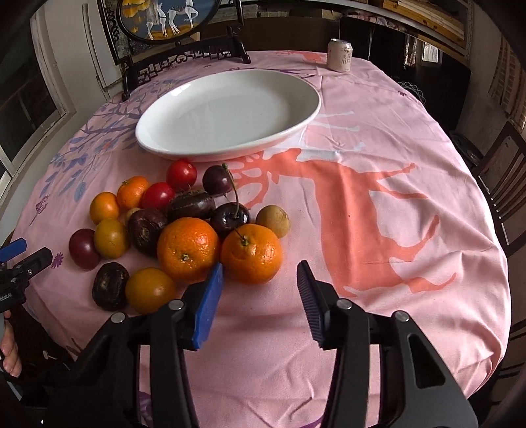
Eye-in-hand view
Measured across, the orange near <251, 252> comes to 3.8 cm.
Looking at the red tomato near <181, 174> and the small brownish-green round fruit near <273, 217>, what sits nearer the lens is the small brownish-green round fruit.
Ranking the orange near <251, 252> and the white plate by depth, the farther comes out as the white plate.
